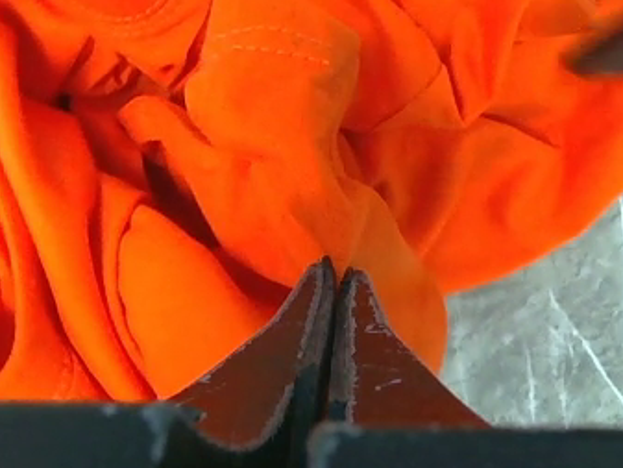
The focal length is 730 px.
measured depth of the point at [209, 400] = 83 millimetres
the point at [289, 357] depth value = 97 millimetres
the point at [622, 411] vs the point at [361, 174] nearer camera = The point at [361, 174]
